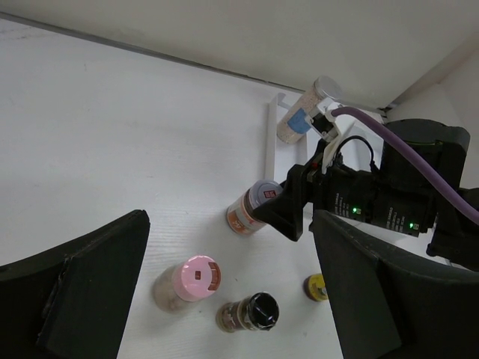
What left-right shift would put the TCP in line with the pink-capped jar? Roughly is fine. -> Left 5 centimetres
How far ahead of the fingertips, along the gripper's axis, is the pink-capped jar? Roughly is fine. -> Approx. 3 centimetres
